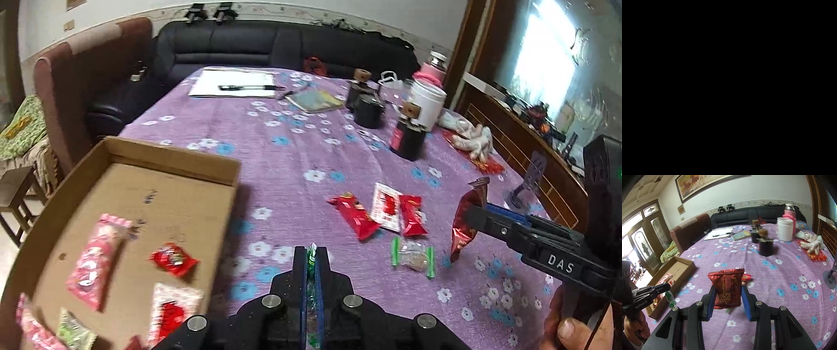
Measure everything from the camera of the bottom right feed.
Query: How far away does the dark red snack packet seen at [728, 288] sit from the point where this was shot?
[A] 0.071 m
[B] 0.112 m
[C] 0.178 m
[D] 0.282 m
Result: B
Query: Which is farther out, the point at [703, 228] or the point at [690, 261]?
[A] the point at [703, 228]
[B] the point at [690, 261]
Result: A
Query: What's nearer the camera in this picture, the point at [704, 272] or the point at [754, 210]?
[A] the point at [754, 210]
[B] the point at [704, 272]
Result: B
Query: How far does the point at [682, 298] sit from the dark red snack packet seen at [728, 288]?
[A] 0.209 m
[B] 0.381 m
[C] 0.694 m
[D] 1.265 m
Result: A
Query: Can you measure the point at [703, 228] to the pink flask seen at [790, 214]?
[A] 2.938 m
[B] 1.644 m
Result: B
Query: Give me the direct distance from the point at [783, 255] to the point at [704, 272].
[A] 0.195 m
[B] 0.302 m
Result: B
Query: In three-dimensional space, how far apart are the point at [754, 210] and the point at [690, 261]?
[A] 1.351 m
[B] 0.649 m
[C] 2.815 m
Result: A
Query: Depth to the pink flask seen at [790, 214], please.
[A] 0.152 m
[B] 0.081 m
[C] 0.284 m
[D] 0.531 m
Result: C
